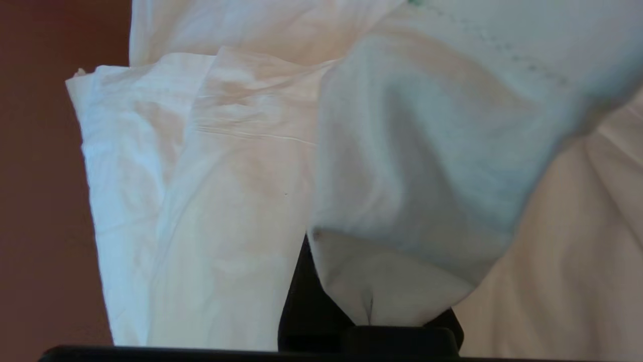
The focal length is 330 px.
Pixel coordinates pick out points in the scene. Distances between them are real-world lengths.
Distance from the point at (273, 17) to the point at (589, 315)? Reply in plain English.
The point at (589, 315) and the point at (273, 17) sit about 0.363 m from each other.
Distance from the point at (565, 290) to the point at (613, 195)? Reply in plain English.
The point at (613, 195) and the point at (565, 290) sit about 0.046 m from each other.
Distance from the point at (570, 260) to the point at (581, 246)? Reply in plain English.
The point at (581, 246) and the point at (570, 260) sit about 0.008 m from each other.
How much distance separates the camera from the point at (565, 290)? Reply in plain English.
From where the picture was taken, the point at (565, 290) is about 0.144 m away.
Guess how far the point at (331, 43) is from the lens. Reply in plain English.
The point at (331, 43) is at a depth of 0.293 m.
